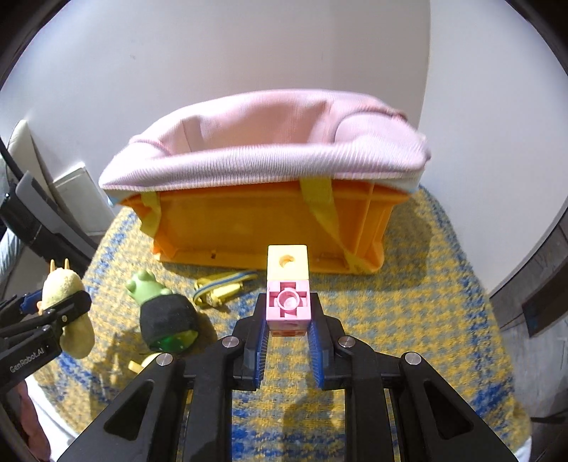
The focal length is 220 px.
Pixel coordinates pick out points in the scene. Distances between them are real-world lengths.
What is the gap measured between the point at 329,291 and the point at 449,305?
147 millimetres

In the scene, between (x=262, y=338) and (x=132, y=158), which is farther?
(x=132, y=158)

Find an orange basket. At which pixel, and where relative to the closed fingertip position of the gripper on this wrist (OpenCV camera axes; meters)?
[249, 227], offset (-0.041, -0.048, 0.076)

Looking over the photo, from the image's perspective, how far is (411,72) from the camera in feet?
0.895

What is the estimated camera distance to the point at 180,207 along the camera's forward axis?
180 mm

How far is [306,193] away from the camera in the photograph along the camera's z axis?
0.154 metres

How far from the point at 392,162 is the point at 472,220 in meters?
0.237

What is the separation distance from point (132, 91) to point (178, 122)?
18.7cm

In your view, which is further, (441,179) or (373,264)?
(441,179)

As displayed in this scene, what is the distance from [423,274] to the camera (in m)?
0.225

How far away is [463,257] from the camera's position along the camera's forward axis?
0.775 ft

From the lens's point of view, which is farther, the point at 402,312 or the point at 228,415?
the point at 402,312

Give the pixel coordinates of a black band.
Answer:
[167,316]

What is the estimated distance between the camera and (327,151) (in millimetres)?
132

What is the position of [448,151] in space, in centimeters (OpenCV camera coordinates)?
(27.6, -15.4, 28.7)

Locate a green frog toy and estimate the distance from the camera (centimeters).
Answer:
[146,284], 18.9 centimeters

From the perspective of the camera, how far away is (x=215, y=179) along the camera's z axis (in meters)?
0.135

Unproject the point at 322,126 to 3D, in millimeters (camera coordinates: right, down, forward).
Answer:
(42, -149, 259)

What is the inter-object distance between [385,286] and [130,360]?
29.0 centimetres

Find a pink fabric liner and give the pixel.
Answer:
(263, 142)

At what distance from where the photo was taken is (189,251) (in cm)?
23.9
